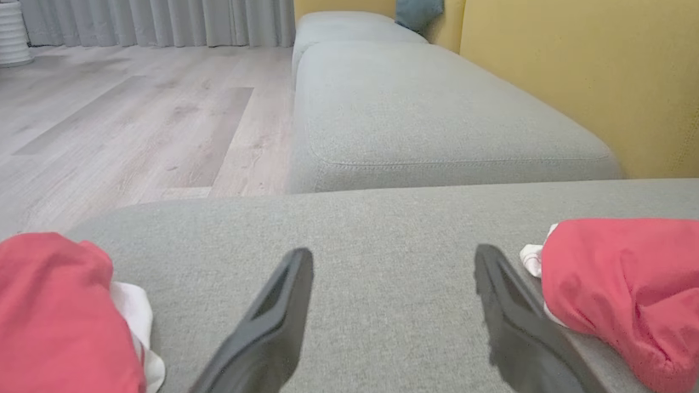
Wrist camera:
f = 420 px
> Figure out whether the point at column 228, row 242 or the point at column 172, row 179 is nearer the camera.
The point at column 228, row 242 is closer.
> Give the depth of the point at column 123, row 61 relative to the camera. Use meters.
It's 2.99 m away.
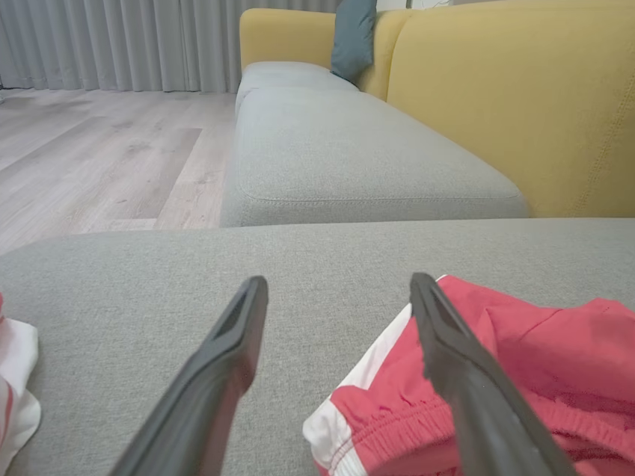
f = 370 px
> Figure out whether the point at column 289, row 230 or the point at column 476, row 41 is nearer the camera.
The point at column 289, row 230 is closer.
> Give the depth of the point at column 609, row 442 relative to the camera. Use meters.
It's 0.15 m away.
